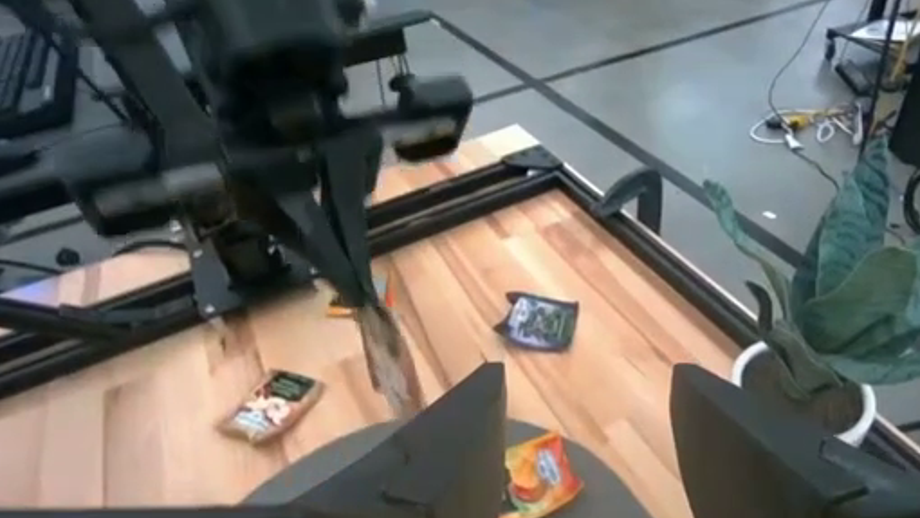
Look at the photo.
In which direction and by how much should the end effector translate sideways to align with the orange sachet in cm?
1.3 centimetres to the left
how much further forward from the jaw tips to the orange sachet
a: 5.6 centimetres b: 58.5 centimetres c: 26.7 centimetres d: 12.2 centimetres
c
